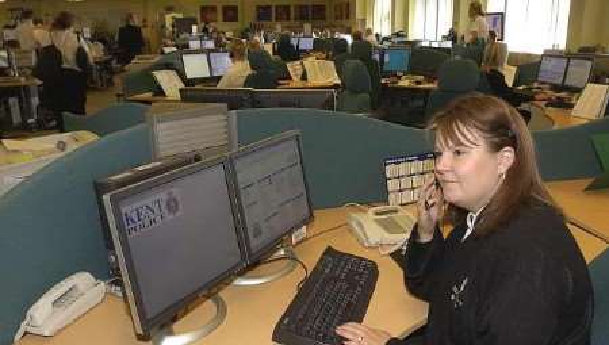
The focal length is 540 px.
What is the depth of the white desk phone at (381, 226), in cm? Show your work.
Opposite edges: (349, 226), (415, 219)
Actual size across the view ≈ 23.6 cm
Size in pixels = √((415 - 349)² + (226 - 219)²) = 66 px
Distance from the camera = focal length · actual size / size in pixels = 540 · 23.6 / 66 = 193.1 cm
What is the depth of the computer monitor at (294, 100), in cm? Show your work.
Opposite edges: (252, 99), (336, 99)
Actual size across the view ≈ 36.9 cm
Size in pixels = 336 - 252 = 84 px
Distance from the camera = focal length · actual size / size in pixels = 540 · 36.9 / 84 = 237.2 cm
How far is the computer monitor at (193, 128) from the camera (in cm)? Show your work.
Opposite edges: (149, 131), (229, 131)
Actual size across the view ≈ 26.1 cm
Size in pixels = 229 - 149 = 80 px
Distance from the camera = focal length · actual size / size in pixels = 540 · 26.1 / 80 = 176.2 cm
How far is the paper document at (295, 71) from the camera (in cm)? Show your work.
Opposite edges: (295, 61), (295, 81)
Actual size across the view ≈ 25.9 cm
Size in pixels = 81 - 61 = 20 px
Distance from the camera = focal length · actual size / size in pixels = 540 · 25.9 / 20 = 699.3 cm
